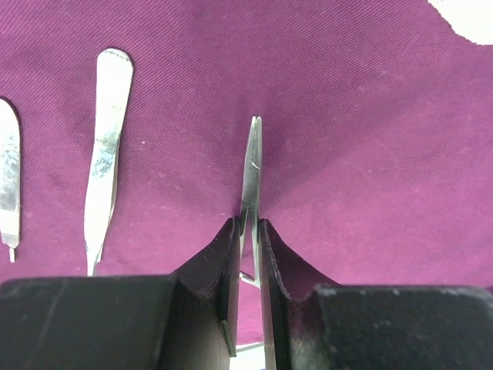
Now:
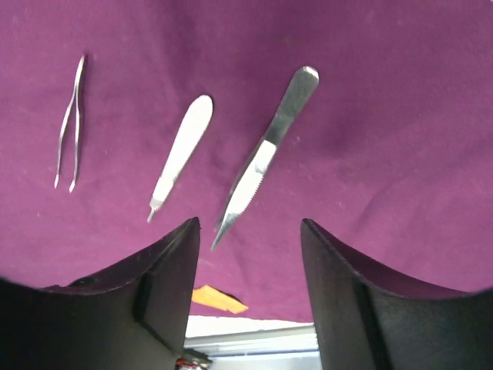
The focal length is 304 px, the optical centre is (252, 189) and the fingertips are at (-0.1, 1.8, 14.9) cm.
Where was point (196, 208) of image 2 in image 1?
[63, 238]
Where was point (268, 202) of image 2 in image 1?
[145, 221]
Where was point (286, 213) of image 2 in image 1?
[170, 231]
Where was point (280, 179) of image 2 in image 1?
[144, 194]
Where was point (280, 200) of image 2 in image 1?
[156, 217]
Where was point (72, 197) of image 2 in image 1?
out of view
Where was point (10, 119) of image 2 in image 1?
out of view
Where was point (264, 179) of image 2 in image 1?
[125, 195]
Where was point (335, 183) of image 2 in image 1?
[208, 191]
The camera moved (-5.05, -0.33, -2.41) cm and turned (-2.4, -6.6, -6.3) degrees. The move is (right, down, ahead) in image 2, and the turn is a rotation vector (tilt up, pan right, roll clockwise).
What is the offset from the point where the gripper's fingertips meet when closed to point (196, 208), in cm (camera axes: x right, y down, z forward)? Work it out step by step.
Same point in image 1: (63, 238)
Lens distortion: small
Without the rotation = (63, 238) rotated by (2.4, 6.6, 6.3) degrees = (106, 205)
Shift in x = 106 - 196 = -90 px
Pixels from centre = 106 - 252 = -146 px
Depth = (focal length * move right - pixels from centre * move ahead) / shift = (304 * (-5.05) - (-146) * (-2.41)) / (-90) = (-1535.2 - 351.86) / (-90) = -1887.06 / (-90) = 21.0 cm
Right of the camera = (x - centre x) * depth / focal length = (196 - 252) * 21.0 / 304 = -3.9 cm
Down from the camera = (y - centre y) * depth / focal length = (208 - 189) * 21.0 / 304 = 1.3 cm
From the fingertips = (right, down, depth) - fingertips = (-3.9, 1.3, 21.0) - (-0.1, 1.8, 14.9) = (-3.8, -0.5, 6.1) cm
Is that point where the fingertips would close? no
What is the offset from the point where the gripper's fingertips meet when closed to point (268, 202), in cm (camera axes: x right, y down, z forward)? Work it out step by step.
Same point in image 1: (145, 221)
Lens distortion: small
Without the rotation = (145, 221) rotated by (2.4, 6.6, 6.3) degrees = (181, 198)
Shift in x = 181 - 268 = -87 px
Pixels from centre = 181 - 252 = -71 px
Depth = (focal length * move right - pixels from centre * move ahead) / shift = (304 * (-5.05) - (-71) * (-2.41)) / (-87) = (-1535.2 - 171.11) / (-87) = -1706.31 / (-87) = 19.6 cm
Right of the camera = (x - centre x) * depth / focal length = (268 - 252) * 19.6 / 304 = 1.0 cm
Down from the camera = (y - centre y) * depth / focal length = (202 - 189) * 19.6 / 304 = 0.8 cm
From the fingertips = (right, down, depth) - fingertips = (1.0, 0.8, 19.6) - (-0.1, 1.8, 14.9) = (1.1, -1.0, 4.7) cm
Is that point where the fingertips would close? no
